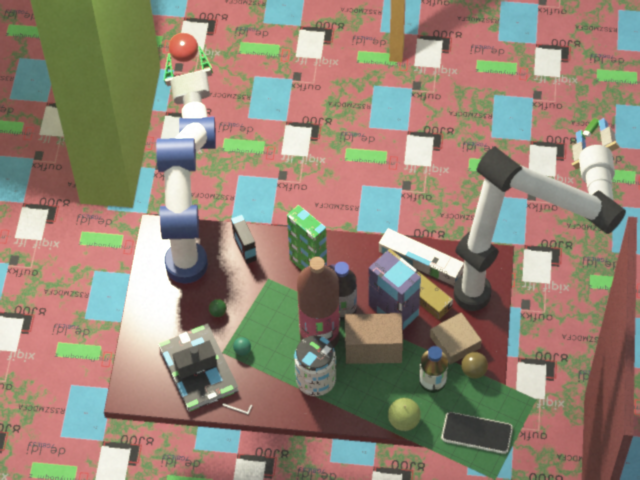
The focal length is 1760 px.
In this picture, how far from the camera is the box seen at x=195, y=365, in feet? 12.4
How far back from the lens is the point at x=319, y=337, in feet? 12.2
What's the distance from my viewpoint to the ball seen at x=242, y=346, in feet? 12.6
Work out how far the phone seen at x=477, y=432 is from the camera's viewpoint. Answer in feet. 12.3
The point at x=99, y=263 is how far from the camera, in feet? 15.9
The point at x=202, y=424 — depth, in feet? 12.4
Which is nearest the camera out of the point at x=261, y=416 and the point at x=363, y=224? point at x=261, y=416
